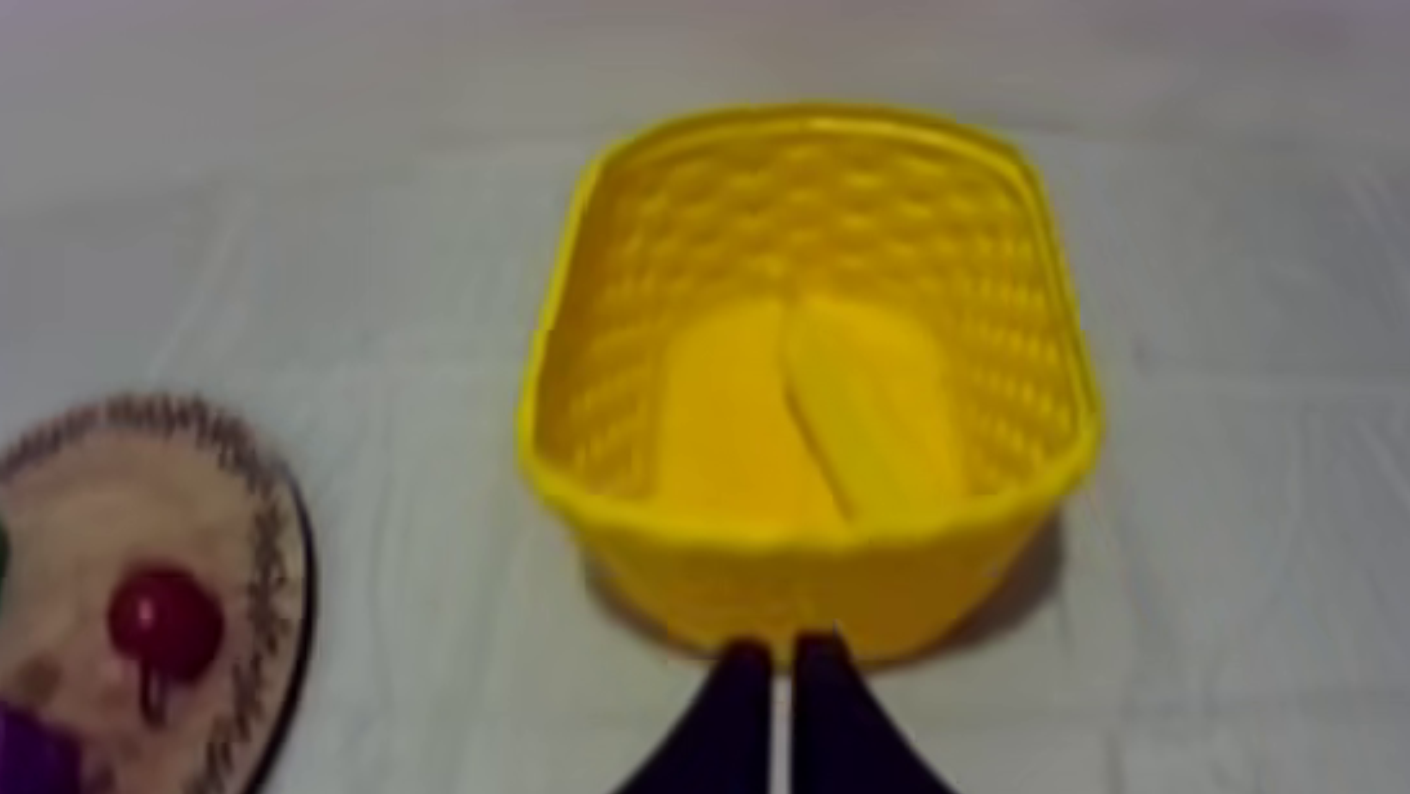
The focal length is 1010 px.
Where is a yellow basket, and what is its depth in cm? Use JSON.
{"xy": [802, 565], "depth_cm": 28.0}
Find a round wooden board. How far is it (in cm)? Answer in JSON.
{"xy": [68, 516], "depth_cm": 40.0}
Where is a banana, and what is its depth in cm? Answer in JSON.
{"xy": [867, 413], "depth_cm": 43.2}
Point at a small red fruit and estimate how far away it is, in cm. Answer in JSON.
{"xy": [163, 622], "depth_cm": 32.9}
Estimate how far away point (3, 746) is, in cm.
27.9
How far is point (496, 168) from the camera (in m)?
0.551
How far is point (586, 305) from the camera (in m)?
0.365
